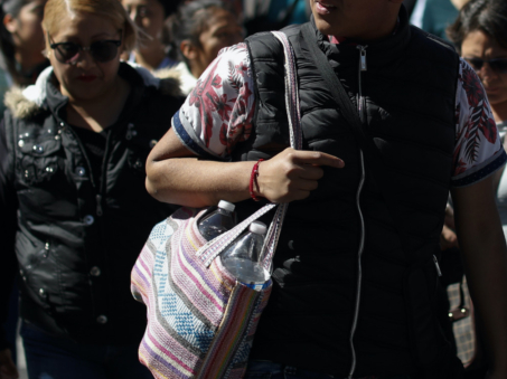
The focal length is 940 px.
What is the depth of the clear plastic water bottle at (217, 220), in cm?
226.0
